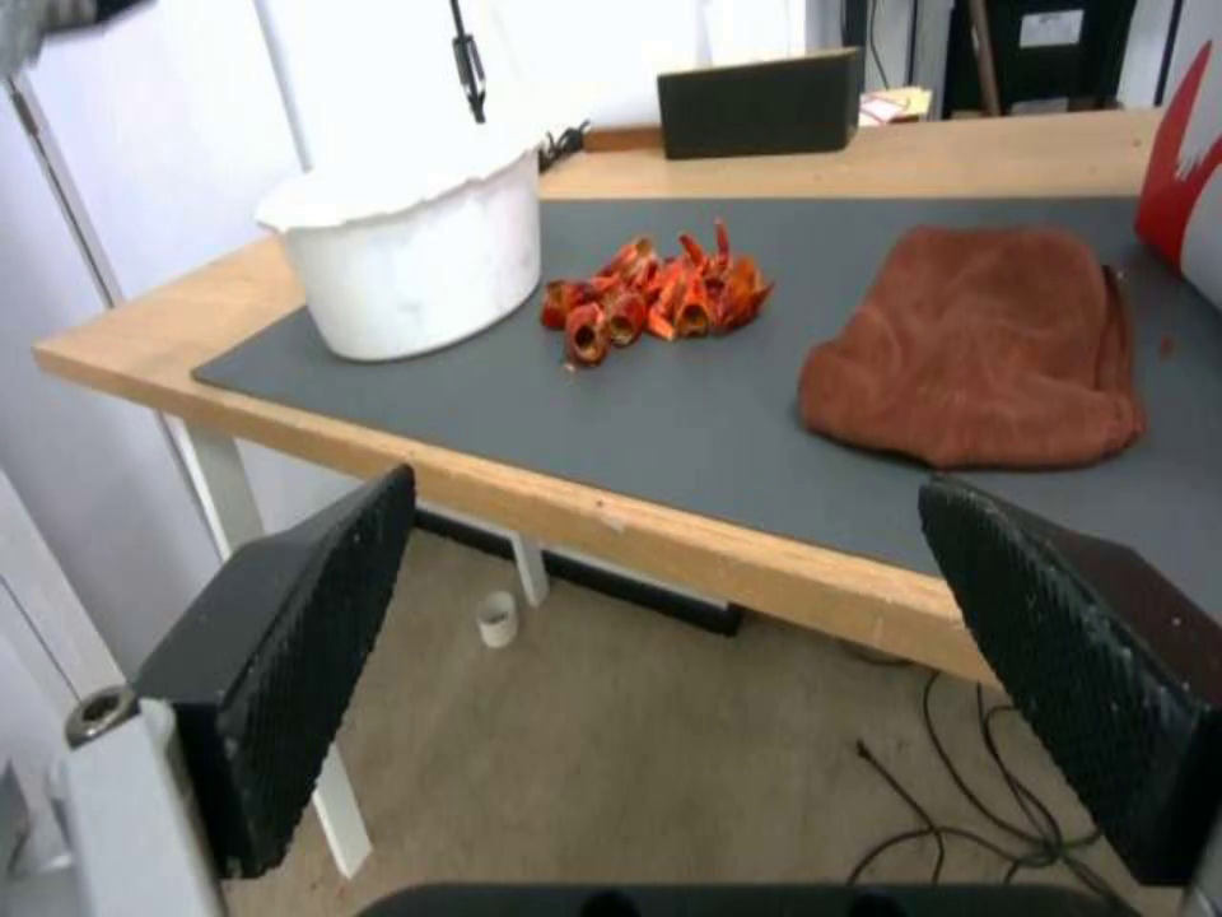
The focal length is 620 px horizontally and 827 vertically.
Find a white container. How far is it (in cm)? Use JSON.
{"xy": [414, 250], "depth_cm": 43.8}
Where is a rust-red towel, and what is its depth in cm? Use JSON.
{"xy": [982, 352], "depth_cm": 30.3}
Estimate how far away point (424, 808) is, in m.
1.124
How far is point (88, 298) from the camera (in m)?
1.029
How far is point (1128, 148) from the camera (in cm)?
56.1
